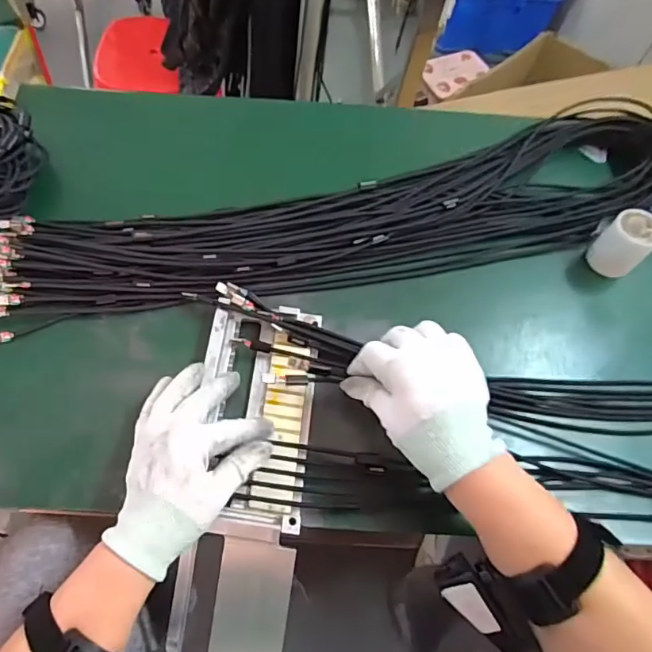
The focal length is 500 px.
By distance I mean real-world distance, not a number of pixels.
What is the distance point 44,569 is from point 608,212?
0.62m

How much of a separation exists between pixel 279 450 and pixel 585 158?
50.3 centimetres

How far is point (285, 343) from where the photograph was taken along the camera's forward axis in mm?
462

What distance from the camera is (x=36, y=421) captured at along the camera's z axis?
1.336 ft

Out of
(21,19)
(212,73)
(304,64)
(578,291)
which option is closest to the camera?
(578,291)

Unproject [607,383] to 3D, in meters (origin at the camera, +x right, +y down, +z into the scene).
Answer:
(0.260, 0.058, 0.510)

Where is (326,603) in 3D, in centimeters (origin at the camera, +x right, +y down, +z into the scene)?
(-0.4, 59.1, 102.4)

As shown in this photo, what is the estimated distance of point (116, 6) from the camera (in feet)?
6.43

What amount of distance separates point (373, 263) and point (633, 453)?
53.1cm

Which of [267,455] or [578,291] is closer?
[267,455]

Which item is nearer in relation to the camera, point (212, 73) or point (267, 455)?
point (267, 455)

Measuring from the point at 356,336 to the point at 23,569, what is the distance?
1.103ft

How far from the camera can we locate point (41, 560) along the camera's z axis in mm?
346

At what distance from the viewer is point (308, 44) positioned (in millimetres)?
888

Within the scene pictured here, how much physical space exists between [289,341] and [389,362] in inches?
4.49

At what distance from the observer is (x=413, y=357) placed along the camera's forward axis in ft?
1.26

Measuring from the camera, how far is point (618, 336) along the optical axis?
0.53 metres

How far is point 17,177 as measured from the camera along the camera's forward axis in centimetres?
49.2

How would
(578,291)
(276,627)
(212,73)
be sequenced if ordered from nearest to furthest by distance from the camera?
(276,627), (578,291), (212,73)

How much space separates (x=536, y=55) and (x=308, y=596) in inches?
61.79

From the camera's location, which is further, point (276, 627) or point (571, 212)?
point (571, 212)

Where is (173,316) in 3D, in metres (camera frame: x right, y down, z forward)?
(-0.149, -0.007, 0.466)

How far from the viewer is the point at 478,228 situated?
562 mm
